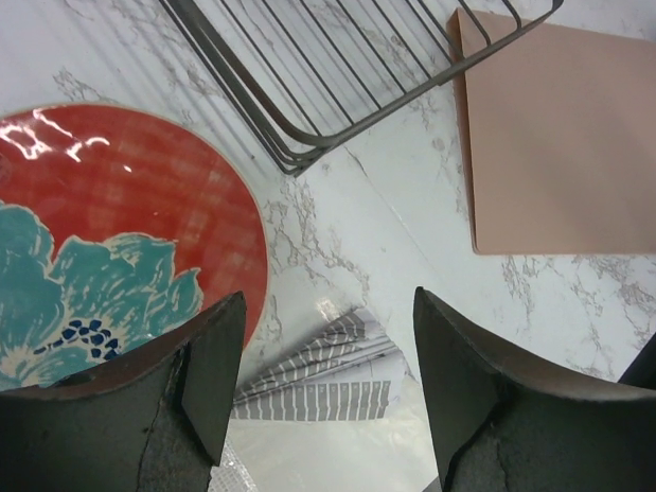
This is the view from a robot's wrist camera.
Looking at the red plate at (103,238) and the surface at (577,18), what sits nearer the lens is the red plate at (103,238).
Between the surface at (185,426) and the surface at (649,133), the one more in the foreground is the surface at (185,426).
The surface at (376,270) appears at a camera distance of 33.9 cm.
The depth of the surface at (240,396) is 27.8 cm.
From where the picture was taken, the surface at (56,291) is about 26.2 cm away.
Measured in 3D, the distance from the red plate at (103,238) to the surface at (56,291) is 4.3 cm.
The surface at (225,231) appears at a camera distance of 29.5 cm.
